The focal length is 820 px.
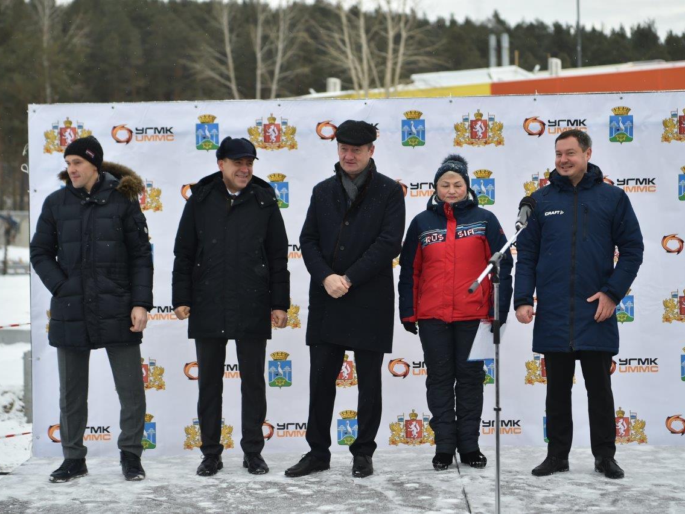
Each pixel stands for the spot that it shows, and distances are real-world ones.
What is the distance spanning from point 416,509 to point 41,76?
3713 centimetres

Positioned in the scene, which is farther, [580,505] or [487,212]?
[487,212]

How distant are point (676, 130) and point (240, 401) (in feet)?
10.5

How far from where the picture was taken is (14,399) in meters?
8.06

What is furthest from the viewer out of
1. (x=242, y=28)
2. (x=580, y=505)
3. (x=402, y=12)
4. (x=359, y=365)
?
(x=242, y=28)

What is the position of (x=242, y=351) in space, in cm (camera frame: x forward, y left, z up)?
(454, 55, -52)

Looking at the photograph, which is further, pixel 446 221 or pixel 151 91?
pixel 151 91

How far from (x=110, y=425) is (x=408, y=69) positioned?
39.1 metres

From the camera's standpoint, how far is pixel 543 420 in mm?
5155

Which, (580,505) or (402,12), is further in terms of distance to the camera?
(402,12)

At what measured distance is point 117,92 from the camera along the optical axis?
140 feet

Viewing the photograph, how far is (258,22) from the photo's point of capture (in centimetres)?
4009

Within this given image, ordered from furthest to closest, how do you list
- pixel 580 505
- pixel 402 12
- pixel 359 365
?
pixel 402 12 → pixel 359 365 → pixel 580 505

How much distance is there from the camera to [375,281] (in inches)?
174

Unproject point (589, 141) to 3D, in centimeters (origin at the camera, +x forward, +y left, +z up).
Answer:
(440, -132, 62)

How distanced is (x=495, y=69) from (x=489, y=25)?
17264 millimetres

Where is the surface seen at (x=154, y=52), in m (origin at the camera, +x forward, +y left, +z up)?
(43.79, 10.02, 10.85)

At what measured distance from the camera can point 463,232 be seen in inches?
179

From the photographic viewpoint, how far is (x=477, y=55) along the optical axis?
4526 centimetres

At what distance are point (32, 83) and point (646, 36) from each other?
91.7 feet

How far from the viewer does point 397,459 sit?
191 inches

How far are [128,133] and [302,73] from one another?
3844cm

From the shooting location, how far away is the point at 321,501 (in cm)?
396
